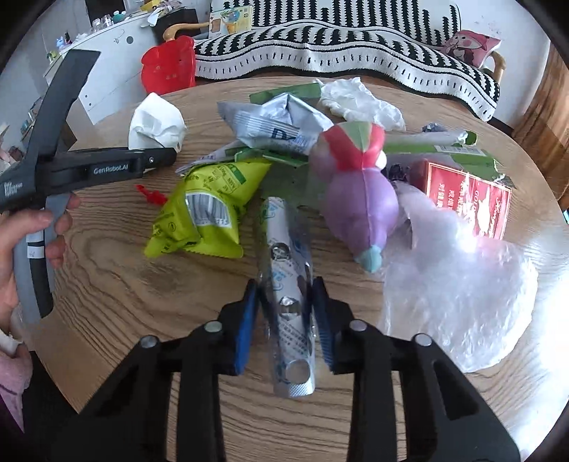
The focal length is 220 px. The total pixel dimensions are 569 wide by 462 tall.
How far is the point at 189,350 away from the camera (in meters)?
0.063

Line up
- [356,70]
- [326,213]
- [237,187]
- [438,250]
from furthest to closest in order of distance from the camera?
[356,70] > [237,187] > [326,213] > [438,250]

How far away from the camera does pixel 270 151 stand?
147 millimetres

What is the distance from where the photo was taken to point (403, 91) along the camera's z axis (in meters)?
0.284

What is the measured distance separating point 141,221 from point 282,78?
0.330 metres

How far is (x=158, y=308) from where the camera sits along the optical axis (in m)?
0.127

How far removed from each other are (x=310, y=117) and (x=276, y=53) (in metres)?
0.830

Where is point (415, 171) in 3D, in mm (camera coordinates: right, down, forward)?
(81, -38, 115)

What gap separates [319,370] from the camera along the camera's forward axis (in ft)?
0.338

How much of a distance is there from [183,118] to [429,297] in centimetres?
35.1

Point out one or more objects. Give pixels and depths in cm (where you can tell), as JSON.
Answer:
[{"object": "yellow-green snack bag", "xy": [206, 209], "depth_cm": 10.8}, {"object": "silver foil wrapper", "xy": [287, 270], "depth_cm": 10.7}, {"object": "red box", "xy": [470, 199], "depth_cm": 10.0}, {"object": "clear plastic bag", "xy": [458, 295]}]

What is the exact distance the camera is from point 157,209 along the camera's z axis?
174 millimetres

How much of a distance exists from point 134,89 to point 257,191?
62.61 inches

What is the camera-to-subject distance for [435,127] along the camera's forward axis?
184 millimetres

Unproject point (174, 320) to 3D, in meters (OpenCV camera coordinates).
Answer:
(-0.074, 0.058, 0.122)

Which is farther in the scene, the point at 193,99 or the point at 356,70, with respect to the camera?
the point at 356,70

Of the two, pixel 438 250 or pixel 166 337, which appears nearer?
pixel 438 250

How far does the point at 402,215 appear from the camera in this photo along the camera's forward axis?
0.320ft
